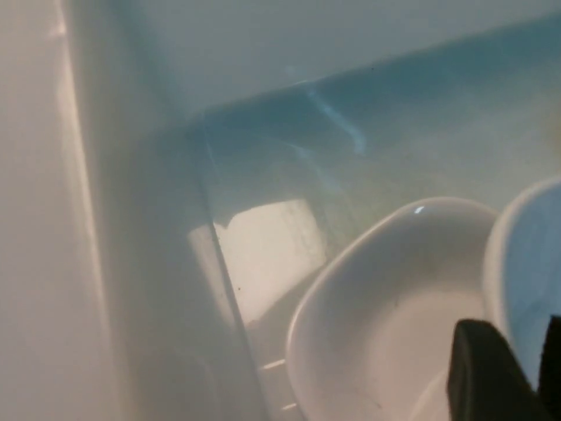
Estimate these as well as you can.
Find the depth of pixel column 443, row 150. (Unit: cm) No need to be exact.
30 cm, roughly.

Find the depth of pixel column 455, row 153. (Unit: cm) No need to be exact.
30 cm, roughly.

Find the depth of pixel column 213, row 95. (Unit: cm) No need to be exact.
31 cm, roughly.

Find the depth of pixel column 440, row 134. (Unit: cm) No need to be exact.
31 cm, roughly.

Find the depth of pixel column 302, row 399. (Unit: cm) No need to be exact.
21 cm, roughly.

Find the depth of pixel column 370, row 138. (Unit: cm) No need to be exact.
31 cm, roughly.

